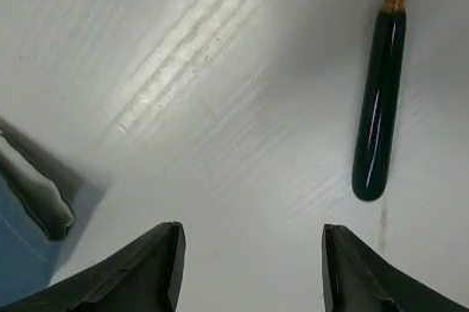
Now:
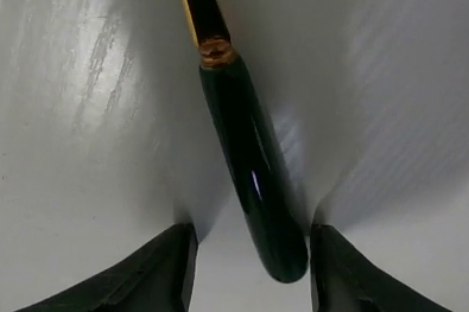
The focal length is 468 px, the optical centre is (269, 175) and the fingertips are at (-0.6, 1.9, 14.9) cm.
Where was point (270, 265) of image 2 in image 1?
[358, 179]
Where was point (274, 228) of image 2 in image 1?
[377, 144]
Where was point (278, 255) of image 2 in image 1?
[372, 170]
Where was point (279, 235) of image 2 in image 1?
[377, 151]
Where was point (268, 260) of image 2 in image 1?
[360, 172]
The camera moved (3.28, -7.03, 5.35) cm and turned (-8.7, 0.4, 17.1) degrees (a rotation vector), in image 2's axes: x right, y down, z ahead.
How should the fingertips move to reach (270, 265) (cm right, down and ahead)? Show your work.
Same point in image 1: (358, 179)
Lens distortion: small
Without the rotation = (358, 179) rotated by (8.7, -0.4, -17.1) degrees = (342, 82)
Parallax in y = 82 − 265 = -183 px
Pixels from centre = 82 − 175 = -93 px
Depth = (focal length × move down − pixels from centre × move ahead) / parallax = (468 × (-7.03) − (-93) × 5.35) / (-183) = (-3290.04 − (-497.55)) / (-183) = -2792.49 / (-183) = 15.3 cm
Right of the camera = (x − centre x) × depth / focal length = (270 − 269) × 15.3 / 468 = 0.0 cm
Down from the camera = (y − centre y) × depth / focal length = (265 − 175) × 15.3 / 468 = 2.9 cm
Offset = (right, down, depth) − fingertips = (0.0, 2.9, 15.3) − (-0.6, 1.9, 14.9) = (0.6, 1.0, 0.4) cm
Between the fingers? yes
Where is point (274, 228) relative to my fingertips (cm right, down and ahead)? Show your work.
Same point in image 1: (377, 144)
Lens distortion: small
Without the rotation = (377, 144) rotated by (8.7, -0.4, -17.1) degrees = (352, 41)
Parallax in y = 41 − 228 = -187 px
Pixels from centre = 41 − 175 = -134 px
Depth = (focal length × move down − pixels from centre × move ahead) / parallax = (468 × (-7.03) − (-134) × 5.35) / (-187) = (-3290.04 − (-716.9)) / (-187) = -2573.14 / (-187) = 13.8 cm
Right of the camera = (x − centre x) × depth / focal length = (274 − 269) × 13.8 / 468 = 0.1 cm
Down from the camera = (y − centre y) × depth / focal length = (228 − 175) × 13.8 / 468 = 1.6 cm
Offset = (right, down, depth) − fingertips = (0.1, 1.6, 13.8) − (-0.6, 1.9, 14.9) = (0.7, -0.3, -1.1) cm
Between the fingers? maybe
